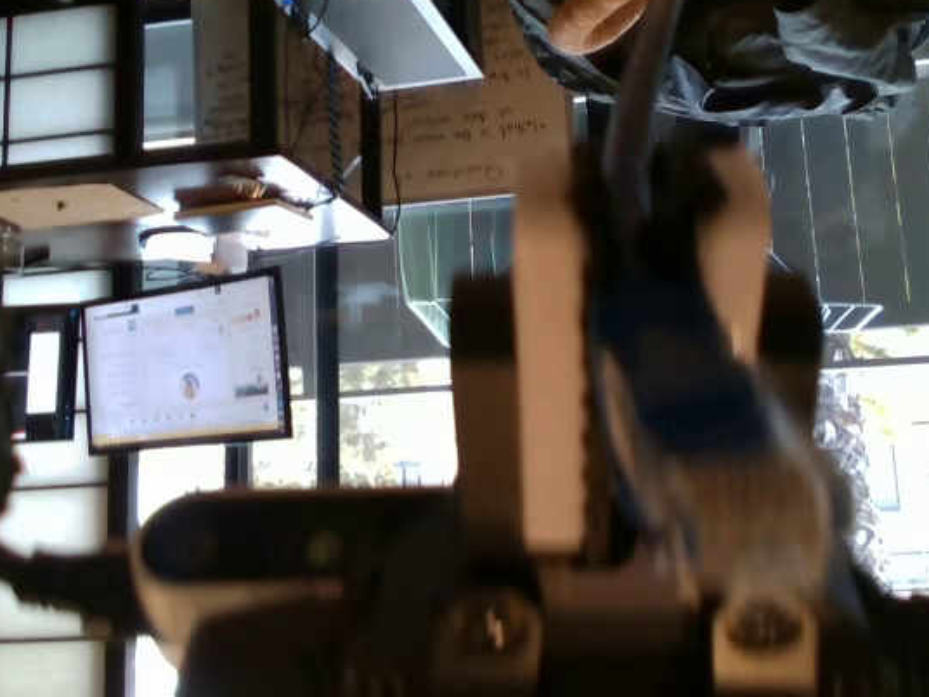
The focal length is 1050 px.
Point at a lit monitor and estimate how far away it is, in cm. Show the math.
Location: (188, 359)
Edges: (88, 368), (286, 353)
Span in pixels = √((286 - 88)² + (368 - 353)²) = 199 px
Physical span ≈ 37.8 cm
Depth = focal length × physical span / span in pixels = 1050 × 37.8 / 199 = 199.4 cm
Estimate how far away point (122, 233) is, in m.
2.068
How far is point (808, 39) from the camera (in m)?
1.795
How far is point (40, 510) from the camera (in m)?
2.506
